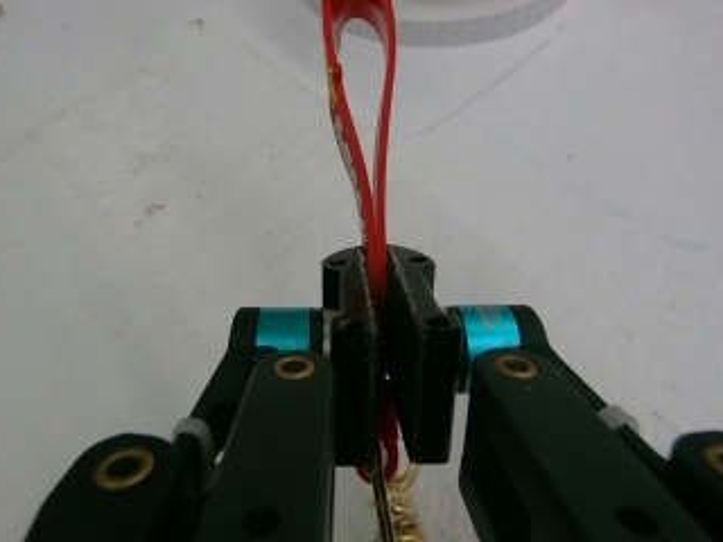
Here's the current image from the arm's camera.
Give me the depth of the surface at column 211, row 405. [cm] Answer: 7.3 centimeters
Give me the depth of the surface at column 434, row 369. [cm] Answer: 8.0 centimeters
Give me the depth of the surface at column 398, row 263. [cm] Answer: 10.2 centimeters
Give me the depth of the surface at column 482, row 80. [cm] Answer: 24.9 centimeters
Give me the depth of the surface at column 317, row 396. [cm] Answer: 6.4 centimeters
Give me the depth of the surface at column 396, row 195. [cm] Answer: 21.2 centimeters
